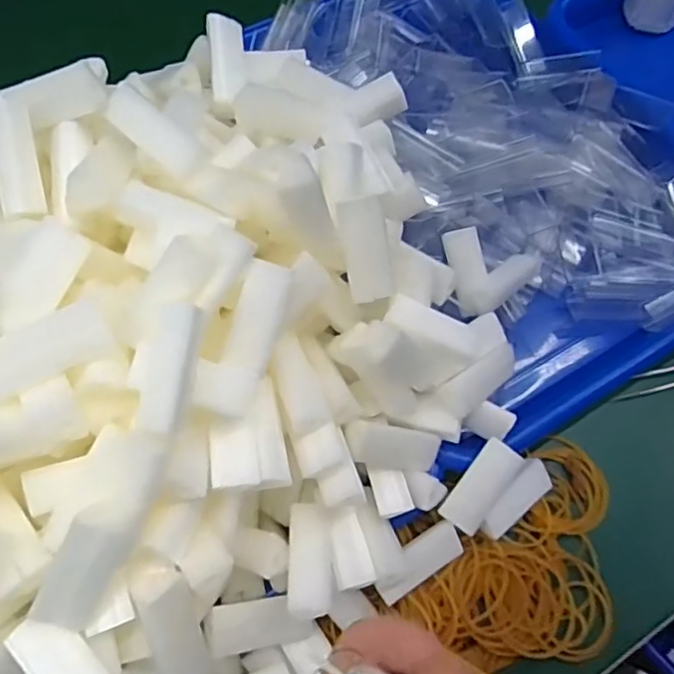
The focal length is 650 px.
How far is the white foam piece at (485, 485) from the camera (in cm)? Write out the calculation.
Endpoints: (508, 447), (453, 524)
Actual size ~ 4.6 cm
Apparent size = sqrt((508 - 453)**2 + (524 - 447)**2) = 95 px
Depth = focal length * actual size / apparent size = 650 * 4.6 / 95 = 31.5 cm
